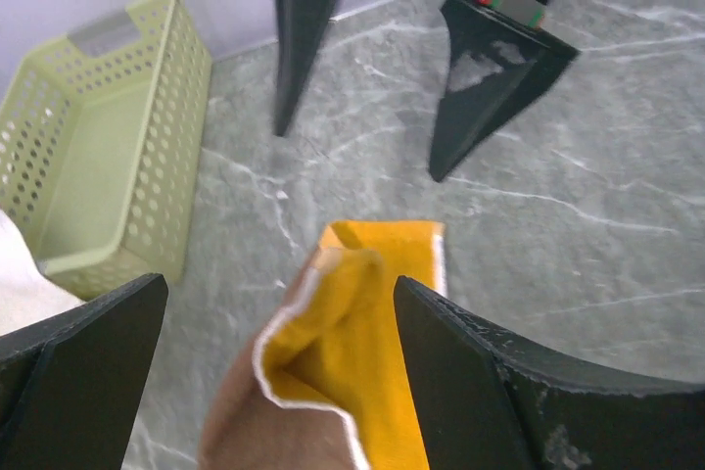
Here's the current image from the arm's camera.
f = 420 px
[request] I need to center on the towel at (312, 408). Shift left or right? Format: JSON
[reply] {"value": "right"}
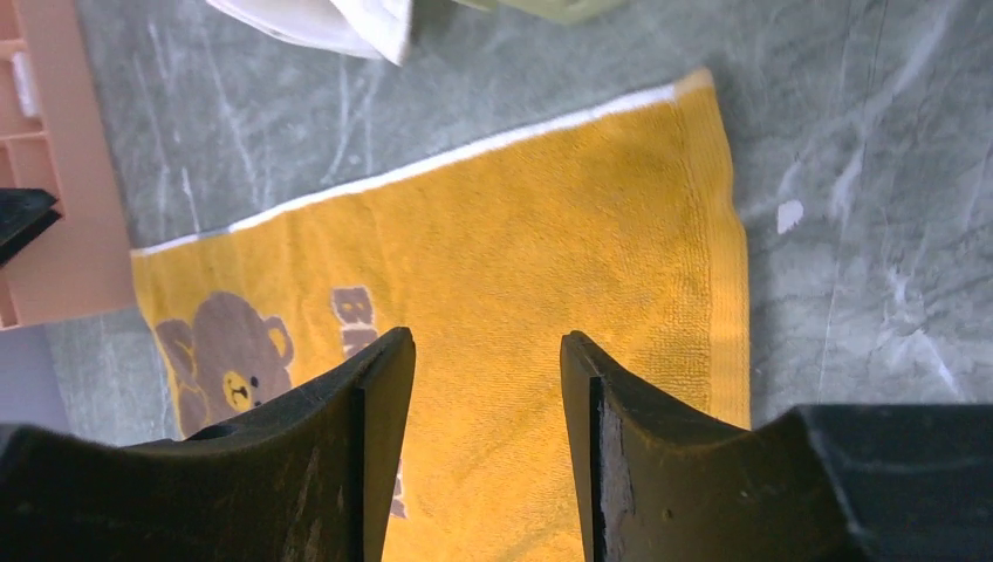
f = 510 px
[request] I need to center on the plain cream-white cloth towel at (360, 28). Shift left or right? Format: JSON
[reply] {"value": "left"}
